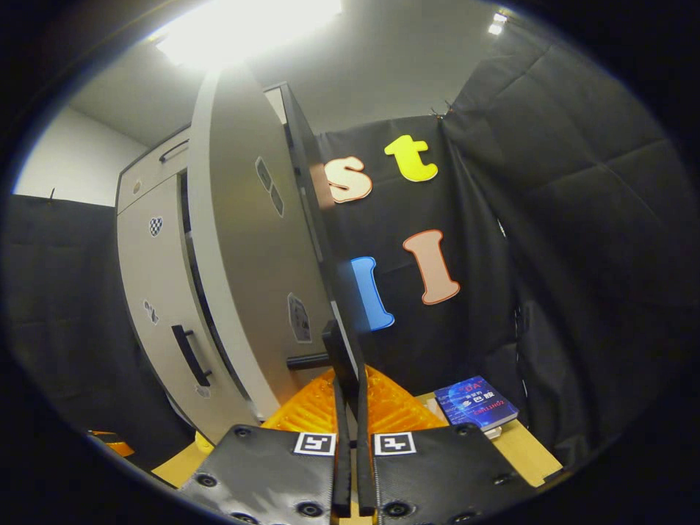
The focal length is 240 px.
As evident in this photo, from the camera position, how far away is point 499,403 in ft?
1.396

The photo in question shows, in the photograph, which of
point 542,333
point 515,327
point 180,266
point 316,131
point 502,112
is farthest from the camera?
point 316,131

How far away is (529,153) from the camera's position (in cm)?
46.9

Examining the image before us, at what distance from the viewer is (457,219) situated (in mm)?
889

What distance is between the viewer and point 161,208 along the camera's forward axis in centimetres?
35.4

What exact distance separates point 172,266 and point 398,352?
32.30 inches

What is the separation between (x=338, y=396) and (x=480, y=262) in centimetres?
92.2

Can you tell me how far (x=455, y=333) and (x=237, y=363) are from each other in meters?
0.953

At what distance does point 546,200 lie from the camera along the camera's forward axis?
485mm

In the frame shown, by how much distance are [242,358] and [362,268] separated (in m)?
0.744

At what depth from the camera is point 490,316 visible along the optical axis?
2.690 ft

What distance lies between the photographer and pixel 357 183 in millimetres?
895

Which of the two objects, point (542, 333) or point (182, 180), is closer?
point (182, 180)

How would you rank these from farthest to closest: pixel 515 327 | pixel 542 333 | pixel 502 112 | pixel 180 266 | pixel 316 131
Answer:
1. pixel 316 131
2. pixel 515 327
3. pixel 542 333
4. pixel 502 112
5. pixel 180 266

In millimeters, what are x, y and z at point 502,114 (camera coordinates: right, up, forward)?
(492, 549, 495)

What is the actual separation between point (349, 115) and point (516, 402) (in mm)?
1689

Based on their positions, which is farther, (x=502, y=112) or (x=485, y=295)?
(x=485, y=295)

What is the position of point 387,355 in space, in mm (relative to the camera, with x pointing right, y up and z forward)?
(145, -408, 847)

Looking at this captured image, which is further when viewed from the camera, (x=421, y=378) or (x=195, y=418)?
(x=421, y=378)

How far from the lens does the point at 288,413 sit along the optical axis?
83mm

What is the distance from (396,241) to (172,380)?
2.886 feet

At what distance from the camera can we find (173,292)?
349 mm

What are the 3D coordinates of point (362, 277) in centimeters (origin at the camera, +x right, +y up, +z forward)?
(4.4, -6.2, 82.8)
